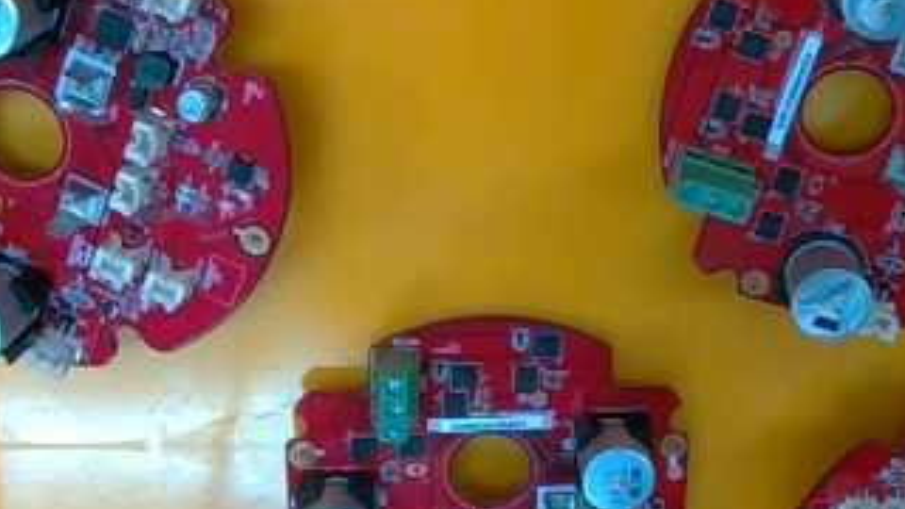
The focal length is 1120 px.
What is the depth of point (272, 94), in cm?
20.9
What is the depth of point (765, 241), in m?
0.24
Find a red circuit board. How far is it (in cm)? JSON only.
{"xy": [547, 388], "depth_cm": 25.0}
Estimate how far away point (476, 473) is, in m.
0.26
